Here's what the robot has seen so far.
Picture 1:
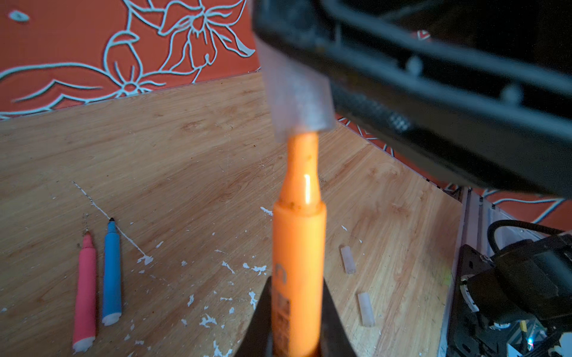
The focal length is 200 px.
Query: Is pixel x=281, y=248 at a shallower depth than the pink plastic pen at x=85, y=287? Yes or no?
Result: yes
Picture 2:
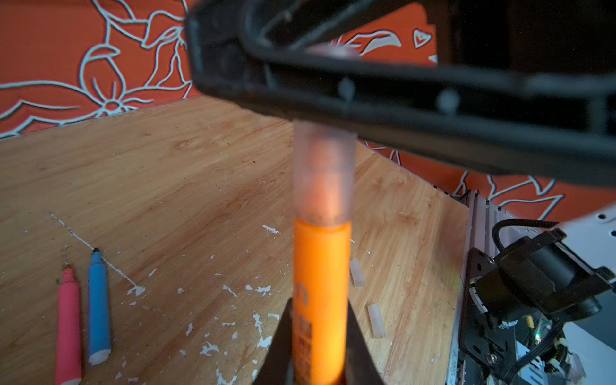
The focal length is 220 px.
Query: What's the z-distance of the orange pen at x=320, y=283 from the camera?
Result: 52mm
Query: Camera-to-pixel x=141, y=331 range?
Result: 229mm
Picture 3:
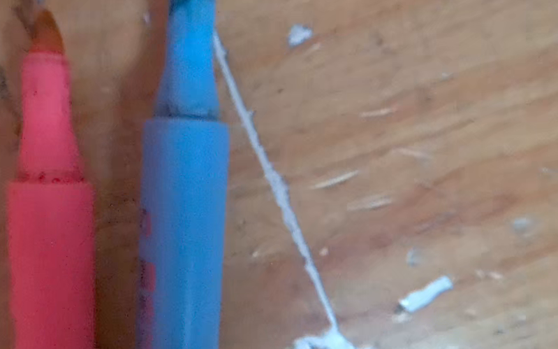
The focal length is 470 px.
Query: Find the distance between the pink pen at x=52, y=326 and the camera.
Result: 73mm
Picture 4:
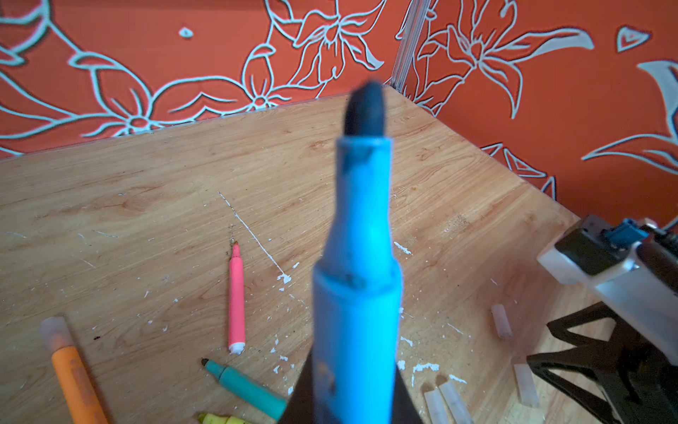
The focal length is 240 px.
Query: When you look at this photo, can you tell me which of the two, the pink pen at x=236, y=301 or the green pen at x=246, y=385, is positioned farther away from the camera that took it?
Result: the pink pen
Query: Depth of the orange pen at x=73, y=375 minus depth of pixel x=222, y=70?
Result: -267mm
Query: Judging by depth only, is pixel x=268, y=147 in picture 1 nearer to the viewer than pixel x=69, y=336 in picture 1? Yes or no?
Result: no
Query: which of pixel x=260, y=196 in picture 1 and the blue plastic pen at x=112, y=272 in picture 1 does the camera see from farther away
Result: pixel x=260, y=196 in picture 1
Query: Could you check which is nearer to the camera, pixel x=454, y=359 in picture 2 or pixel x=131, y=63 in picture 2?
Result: pixel x=454, y=359 in picture 2
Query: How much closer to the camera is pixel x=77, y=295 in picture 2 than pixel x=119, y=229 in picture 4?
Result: 73mm
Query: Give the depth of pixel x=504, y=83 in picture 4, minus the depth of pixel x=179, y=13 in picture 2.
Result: 86mm
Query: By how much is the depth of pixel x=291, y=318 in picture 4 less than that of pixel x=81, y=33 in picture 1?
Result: 106mm
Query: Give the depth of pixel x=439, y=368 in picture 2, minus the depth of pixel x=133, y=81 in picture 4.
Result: -130mm
